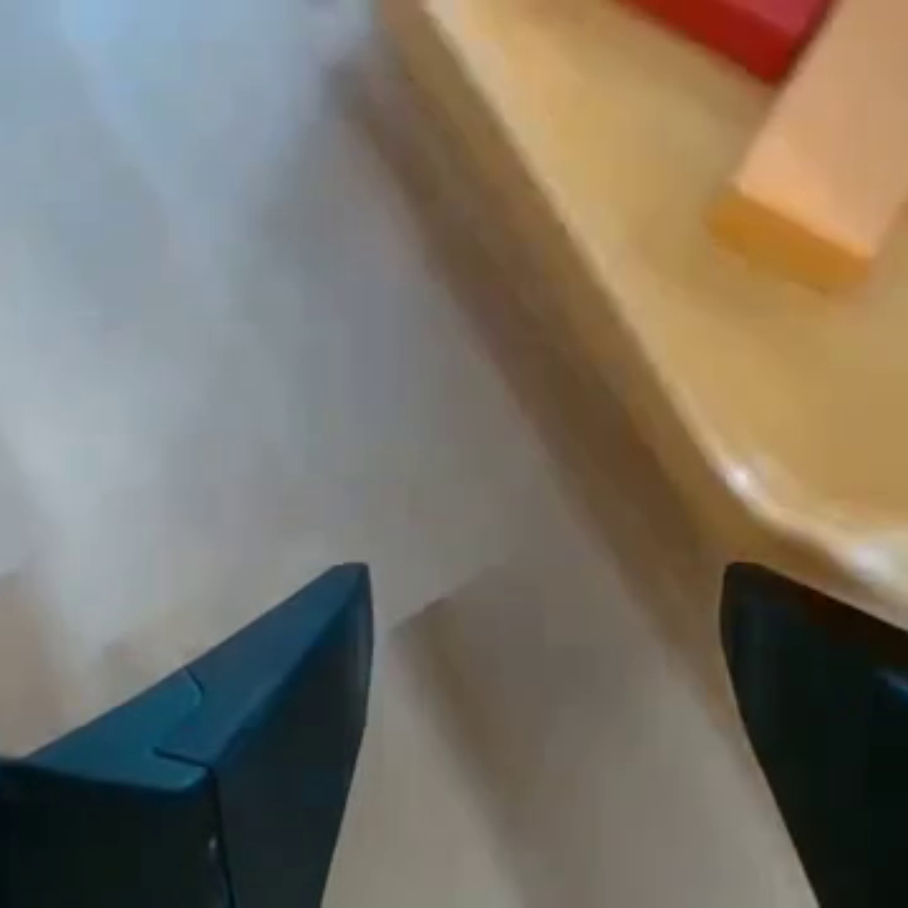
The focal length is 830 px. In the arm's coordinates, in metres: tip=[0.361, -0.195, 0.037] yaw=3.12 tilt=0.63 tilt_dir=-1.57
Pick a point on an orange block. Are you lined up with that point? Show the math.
Orange block: at (894, 64)
Spot straight below the gripper: (544, 621)
Error right in the image ≈ 0.072 m
Error up in the image ≈ 0.109 m
Image right, in the arm's axes = (cos(yaw), sin(yaw)) = (cos(3.12), sin(3.12)) = (-1.000, 0.022)
Image up, in the arm's axes = (-sin(yaw), cos(yaw)) = (-0.022, -1.000)
Move = error right × image right + error up × image up = 0.072 × (-1.000, 0.022) + 0.109 × (-0.022, -1.000) = (-0.074, -0.107) m
Goal = tip + move = (0.361, -0.195) + (-0.074, -0.107) = (0.287, -0.302) m
Length of the move = √((-0.074)² + (-0.107)²) = 0.130 m
Lined up (within 0.02 m)? 0.130 ≥ 0.02, so no
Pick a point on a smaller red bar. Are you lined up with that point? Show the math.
Smaller red bar: at (770, 41)
Spot straight below the gripper: (544, 621)
Error right in the image ≈ 0.047 m
Error up in the image ≈ 0.113 m
Image right, in the arm's axes = (cos(yaw), sin(yaw)) = (cos(3.12), sin(3.12)) = (-1.000, 0.022)
Image up, in the arm's axes = (-sin(yaw), cos(yaw)) = (-0.022, -1.000)
Move = error right × image right + error up × image up = 0.047 × (-1.000, 0.022) + 0.113 × (-0.022, -1.000) = (-0.049, -0.112) m
Goal = tip + move = (0.361, -0.195) + (-0.049, -0.112) = (0.312, -0.307) m
Length of the move = √((-0.049)² + (-0.112)²) = 0.122 m
Lined up (within 0.02 m)? 0.122 ≥ 0.02, so no
